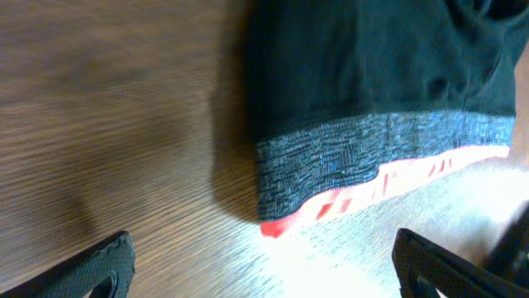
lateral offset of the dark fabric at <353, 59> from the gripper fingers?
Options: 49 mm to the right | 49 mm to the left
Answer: 49 mm to the right
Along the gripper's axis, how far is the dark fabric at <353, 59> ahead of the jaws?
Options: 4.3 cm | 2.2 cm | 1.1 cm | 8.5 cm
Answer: 8.5 cm
